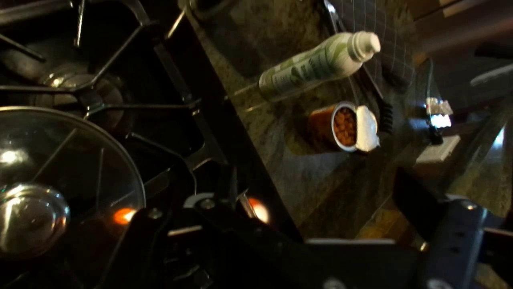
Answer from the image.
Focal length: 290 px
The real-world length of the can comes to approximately one hundred thirty-five millimetres.
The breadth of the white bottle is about forty-six millimetres.
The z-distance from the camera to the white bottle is three hundred fifty-eight millimetres.
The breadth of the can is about eighty-six millimetres.
